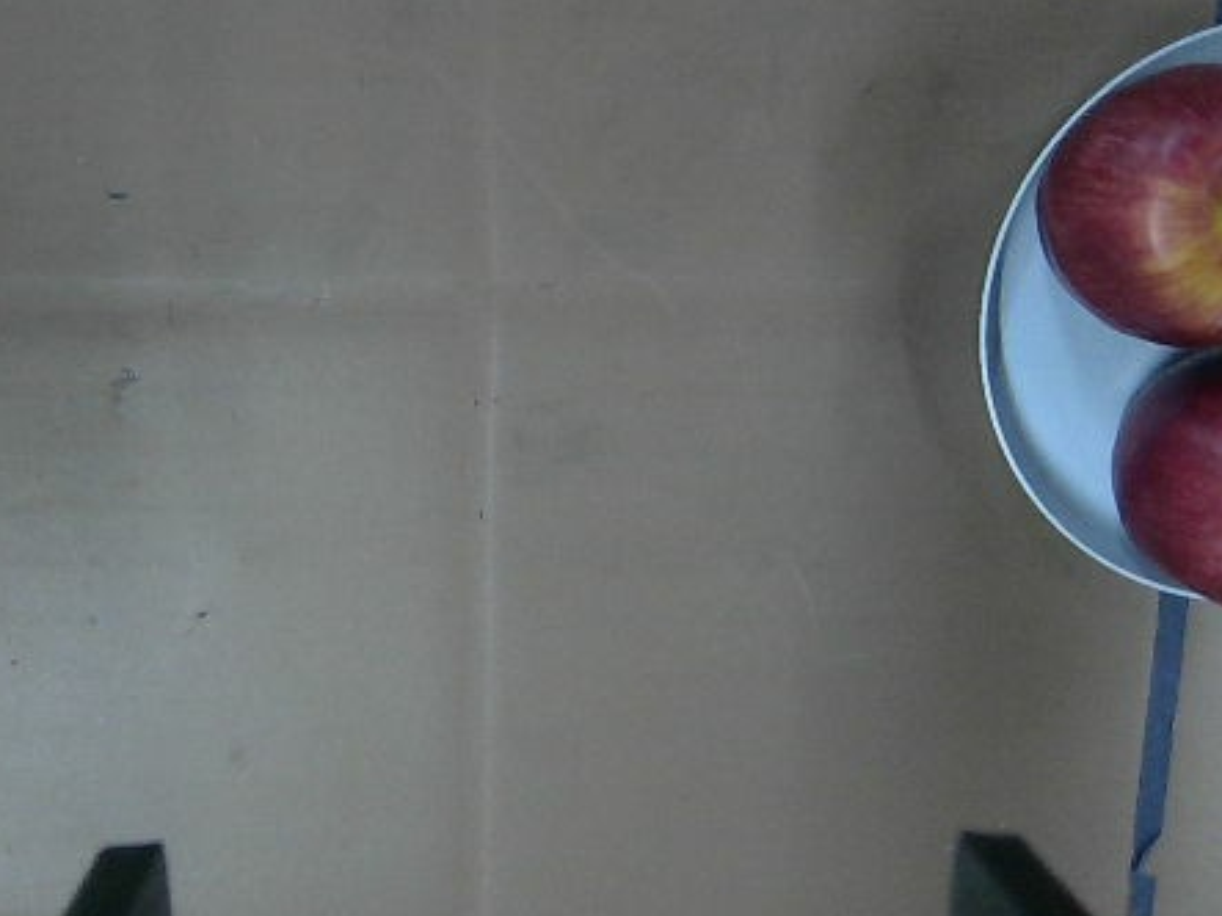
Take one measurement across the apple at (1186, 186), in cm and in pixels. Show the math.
True size ≈ 7.6 cm
Edges: (1186, 67), (1186, 343)
Apparent size = 343 - 67 = 276 px
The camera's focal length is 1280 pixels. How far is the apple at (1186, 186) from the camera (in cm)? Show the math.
Depth = focal length · true size / apparent size = 1280 · 7.6 / 276 = 35.2 cm
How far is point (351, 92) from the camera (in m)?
0.404
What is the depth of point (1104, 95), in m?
0.377
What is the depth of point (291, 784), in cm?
44.0
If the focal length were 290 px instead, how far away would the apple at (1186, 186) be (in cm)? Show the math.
Depth = focal length · true size / apparent size = 290 · 7.6 / 276 = 8.0 cm
